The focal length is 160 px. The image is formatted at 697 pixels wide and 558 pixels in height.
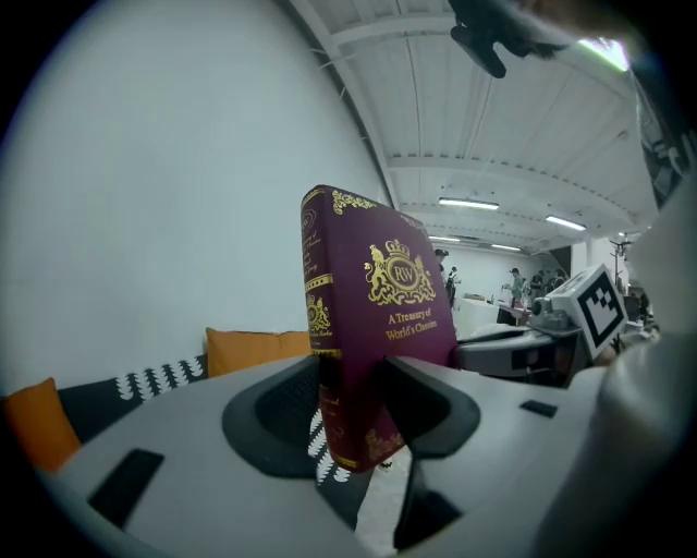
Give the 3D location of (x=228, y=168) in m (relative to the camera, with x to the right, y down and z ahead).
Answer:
(-0.482, -0.439, 0.486)

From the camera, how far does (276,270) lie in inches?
32.66

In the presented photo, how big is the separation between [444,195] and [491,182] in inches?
39.21

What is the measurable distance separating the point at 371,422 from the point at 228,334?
2.044 ft

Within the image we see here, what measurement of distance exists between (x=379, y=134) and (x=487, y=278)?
17.001 feet

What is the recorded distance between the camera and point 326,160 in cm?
109.8

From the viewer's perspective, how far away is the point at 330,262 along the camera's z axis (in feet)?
0.327

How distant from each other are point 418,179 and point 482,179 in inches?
44.24

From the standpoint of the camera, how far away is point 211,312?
20.27 inches

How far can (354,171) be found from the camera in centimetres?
159.4

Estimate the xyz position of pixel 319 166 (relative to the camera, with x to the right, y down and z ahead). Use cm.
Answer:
(-22.1, -81.4, 103.4)

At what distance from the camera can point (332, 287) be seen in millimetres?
97

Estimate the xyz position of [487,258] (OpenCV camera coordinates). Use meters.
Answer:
(4.358, -0.656, 4.332)

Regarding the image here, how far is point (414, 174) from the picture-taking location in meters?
2.470

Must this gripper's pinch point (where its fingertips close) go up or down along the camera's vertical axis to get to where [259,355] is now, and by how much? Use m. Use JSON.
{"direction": "down", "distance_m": 0.245}

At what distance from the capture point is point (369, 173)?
2.049 m

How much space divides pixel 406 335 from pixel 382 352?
0.073 feet

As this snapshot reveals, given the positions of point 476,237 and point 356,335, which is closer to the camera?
point 356,335

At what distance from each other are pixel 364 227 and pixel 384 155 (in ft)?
8.978

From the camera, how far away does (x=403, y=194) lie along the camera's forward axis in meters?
3.229

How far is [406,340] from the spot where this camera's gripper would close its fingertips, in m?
0.033

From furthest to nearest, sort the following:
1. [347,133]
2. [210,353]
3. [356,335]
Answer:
[347,133] → [210,353] → [356,335]

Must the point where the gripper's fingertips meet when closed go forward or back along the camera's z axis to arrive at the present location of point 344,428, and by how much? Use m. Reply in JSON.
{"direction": "back", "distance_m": 0.030}

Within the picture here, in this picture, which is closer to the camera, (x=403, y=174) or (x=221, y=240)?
(x=221, y=240)

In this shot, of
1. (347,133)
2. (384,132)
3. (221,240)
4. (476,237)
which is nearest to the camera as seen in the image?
(221,240)

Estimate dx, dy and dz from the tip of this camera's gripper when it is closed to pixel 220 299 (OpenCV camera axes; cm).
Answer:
(-52.1, 2.5, 44.0)

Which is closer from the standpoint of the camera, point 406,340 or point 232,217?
point 406,340
